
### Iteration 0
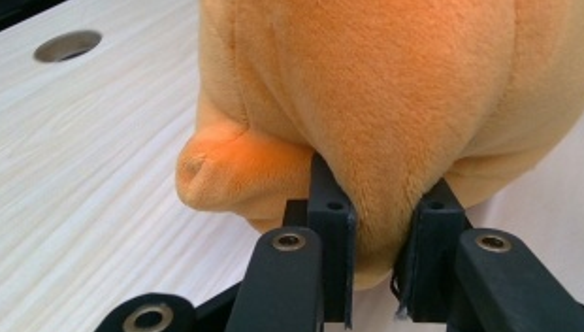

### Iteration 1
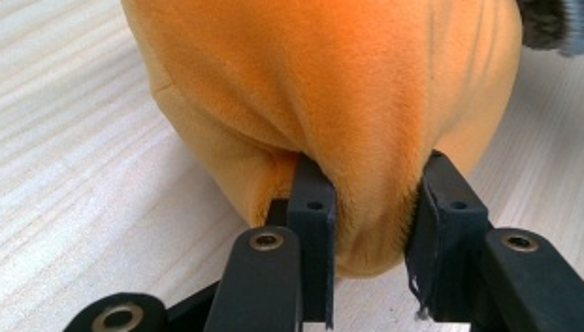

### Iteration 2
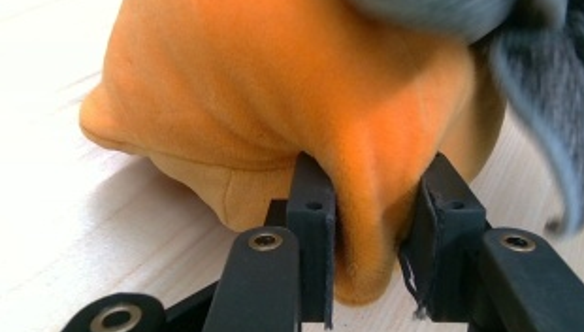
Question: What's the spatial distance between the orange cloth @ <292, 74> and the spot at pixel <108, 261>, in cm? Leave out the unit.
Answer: 10.1

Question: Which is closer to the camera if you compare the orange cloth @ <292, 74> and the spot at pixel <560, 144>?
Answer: orange cloth @ <292, 74>

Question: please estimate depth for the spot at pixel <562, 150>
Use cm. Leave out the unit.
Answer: 10.3

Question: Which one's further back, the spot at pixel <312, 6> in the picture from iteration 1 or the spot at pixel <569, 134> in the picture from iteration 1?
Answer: spot at pixel <569, 134> in the picture from iteration 1

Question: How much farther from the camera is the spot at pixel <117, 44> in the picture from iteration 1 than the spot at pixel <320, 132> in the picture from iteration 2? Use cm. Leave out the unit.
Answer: 10.9

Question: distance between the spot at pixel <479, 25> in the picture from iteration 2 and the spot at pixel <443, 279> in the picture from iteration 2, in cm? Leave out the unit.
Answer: 5.3

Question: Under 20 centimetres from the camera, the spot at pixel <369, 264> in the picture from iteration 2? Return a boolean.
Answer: True

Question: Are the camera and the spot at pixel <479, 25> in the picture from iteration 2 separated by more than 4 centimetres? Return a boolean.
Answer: True

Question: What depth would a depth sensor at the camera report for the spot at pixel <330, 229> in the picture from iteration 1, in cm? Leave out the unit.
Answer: 7.6

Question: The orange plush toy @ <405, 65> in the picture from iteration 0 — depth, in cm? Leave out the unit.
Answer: 7.0

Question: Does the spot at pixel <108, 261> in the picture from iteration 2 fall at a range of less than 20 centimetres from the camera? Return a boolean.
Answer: True

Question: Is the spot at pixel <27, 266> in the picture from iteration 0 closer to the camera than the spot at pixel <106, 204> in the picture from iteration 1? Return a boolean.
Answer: False

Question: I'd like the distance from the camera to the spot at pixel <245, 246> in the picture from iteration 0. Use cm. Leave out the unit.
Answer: 17.7

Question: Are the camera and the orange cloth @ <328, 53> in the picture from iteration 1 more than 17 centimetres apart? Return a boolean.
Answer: False

